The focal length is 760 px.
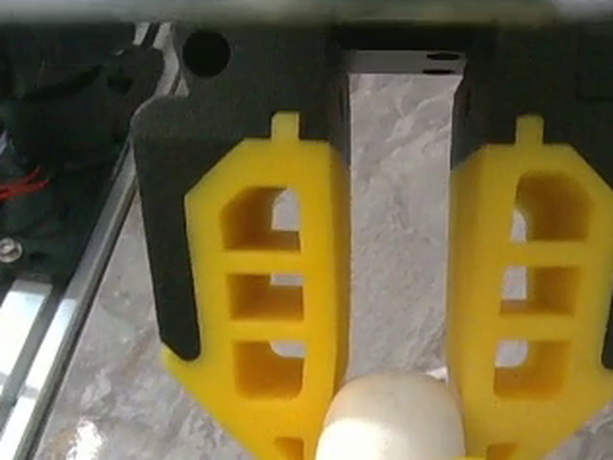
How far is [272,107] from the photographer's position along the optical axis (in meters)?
0.098

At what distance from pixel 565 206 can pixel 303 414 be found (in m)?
0.048

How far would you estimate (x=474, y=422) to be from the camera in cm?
10.9

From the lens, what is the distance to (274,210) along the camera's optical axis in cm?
11.4

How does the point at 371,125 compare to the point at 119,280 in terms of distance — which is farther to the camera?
the point at 371,125

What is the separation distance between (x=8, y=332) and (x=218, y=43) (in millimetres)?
355

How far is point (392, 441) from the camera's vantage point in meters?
0.094

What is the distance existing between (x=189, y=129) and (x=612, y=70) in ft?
0.178

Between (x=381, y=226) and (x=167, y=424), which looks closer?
(x=167, y=424)

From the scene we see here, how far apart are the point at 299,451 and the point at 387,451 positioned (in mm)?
26

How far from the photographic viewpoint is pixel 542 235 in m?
0.105

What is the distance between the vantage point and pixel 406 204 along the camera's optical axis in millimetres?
474

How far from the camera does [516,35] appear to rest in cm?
9.2

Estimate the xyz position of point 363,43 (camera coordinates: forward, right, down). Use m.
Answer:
(0.127, 0.010, -0.031)

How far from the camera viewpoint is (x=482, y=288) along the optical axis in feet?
0.333

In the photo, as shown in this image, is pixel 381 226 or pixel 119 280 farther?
pixel 381 226

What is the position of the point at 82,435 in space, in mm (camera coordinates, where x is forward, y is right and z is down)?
(379, -108, 100)

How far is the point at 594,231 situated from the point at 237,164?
1.88 inches

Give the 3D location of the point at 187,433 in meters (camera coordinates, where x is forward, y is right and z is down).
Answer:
(0.379, -0.058, 0.100)

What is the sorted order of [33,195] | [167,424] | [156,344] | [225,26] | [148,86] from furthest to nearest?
[148,86] > [33,195] > [156,344] > [167,424] > [225,26]

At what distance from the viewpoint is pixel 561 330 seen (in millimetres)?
103

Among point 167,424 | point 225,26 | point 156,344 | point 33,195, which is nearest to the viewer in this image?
point 225,26

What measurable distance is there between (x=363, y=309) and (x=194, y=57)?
0.337 meters
